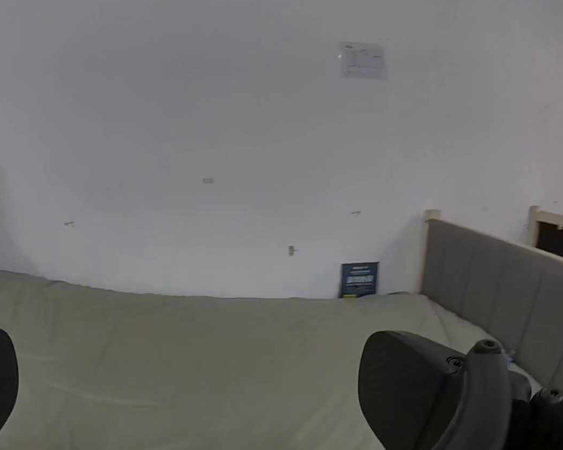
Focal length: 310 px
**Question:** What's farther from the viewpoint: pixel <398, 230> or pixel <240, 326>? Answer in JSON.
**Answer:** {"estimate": "pixel <398, 230>"}

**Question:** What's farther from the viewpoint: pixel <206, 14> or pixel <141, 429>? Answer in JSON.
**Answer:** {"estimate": "pixel <206, 14>"}

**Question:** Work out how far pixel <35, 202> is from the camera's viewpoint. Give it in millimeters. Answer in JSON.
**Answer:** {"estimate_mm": 1094}

